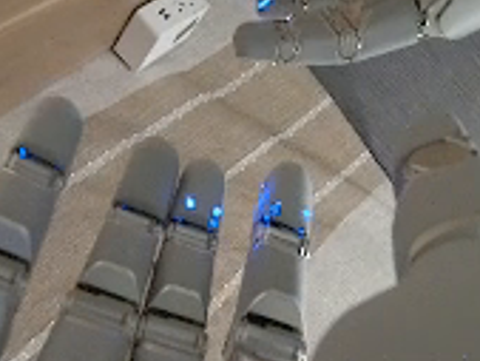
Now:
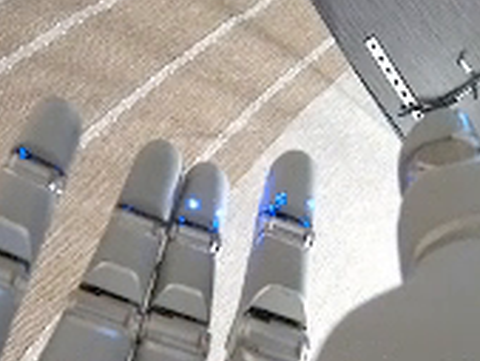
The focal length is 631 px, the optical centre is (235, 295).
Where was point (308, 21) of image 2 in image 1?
[343, 137]
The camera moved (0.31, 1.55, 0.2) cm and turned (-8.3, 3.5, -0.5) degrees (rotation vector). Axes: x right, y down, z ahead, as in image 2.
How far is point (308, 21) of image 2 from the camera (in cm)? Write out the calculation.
Match in image 1: (343, 137)
Lens distortion: small, but non-square pixels can throw off triangulation
Estimated depth ~ 107.7 cm
